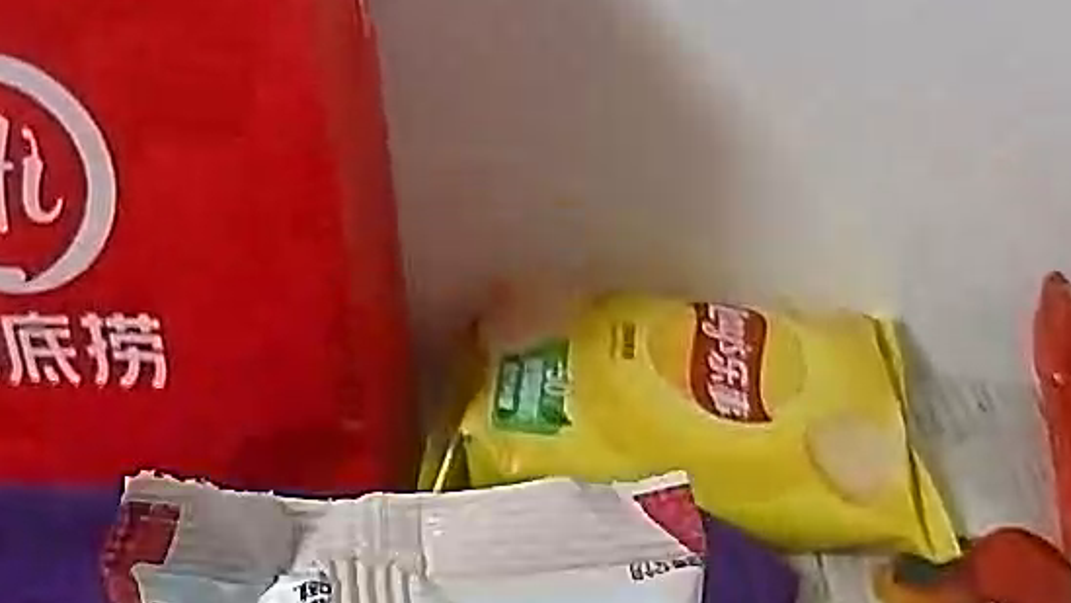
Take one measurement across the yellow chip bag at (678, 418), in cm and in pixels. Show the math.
True size ≈ 15.9 cm
Edge pixels: (470, 400), (907, 438)
Size in the image = √((907 − 470)² + (438 − 400)²) = 439 px
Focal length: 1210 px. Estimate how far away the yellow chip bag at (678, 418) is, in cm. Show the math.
Distance = focal length × true size / size in the image = 1210 × 15.9 / 439 = 43.8 cm
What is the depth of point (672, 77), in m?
0.43
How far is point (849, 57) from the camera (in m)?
0.42
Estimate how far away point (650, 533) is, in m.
0.12
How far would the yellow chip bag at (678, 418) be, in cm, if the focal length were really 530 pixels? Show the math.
Distance = focal length × true size / size in the image = 530 × 15.9 / 439 = 19.2 cm
